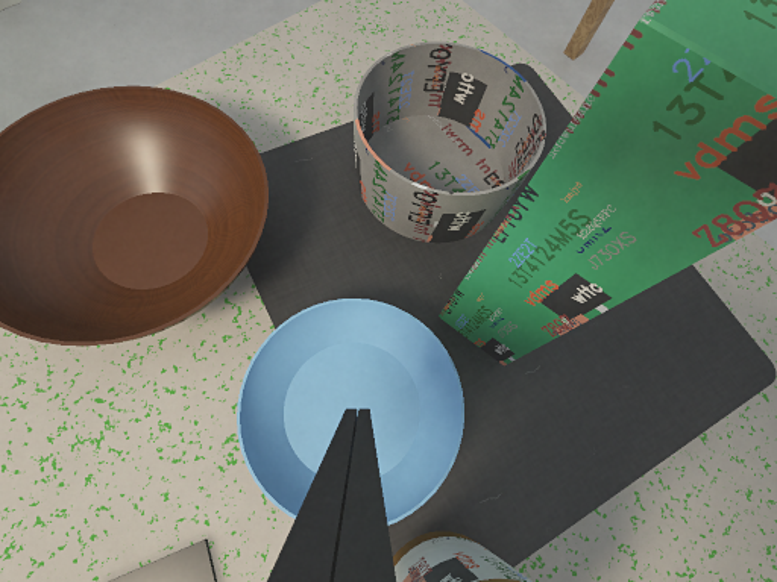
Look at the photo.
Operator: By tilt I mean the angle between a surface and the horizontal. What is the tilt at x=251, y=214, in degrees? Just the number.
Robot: 48
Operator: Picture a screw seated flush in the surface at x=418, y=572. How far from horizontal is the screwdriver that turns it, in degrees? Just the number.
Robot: 0
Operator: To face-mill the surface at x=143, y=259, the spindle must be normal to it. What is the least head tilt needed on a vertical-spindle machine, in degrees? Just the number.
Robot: 0
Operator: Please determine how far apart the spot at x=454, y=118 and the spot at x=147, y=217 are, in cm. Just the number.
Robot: 21.1
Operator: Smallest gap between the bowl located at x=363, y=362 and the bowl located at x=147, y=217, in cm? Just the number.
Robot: 3.0
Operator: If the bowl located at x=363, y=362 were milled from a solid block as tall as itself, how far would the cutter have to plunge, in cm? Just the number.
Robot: 2.1
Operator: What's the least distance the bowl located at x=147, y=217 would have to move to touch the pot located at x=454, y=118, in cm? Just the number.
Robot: 5.1
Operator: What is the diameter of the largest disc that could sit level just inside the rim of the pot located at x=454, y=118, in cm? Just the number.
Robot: 10.3
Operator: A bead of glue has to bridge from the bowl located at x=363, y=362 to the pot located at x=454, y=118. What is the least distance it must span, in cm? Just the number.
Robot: 5.5
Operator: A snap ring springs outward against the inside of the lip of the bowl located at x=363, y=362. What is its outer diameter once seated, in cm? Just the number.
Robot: 10.5
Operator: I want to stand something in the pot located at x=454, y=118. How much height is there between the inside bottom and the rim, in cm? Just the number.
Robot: 5.4
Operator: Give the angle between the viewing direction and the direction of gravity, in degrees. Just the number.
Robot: 21
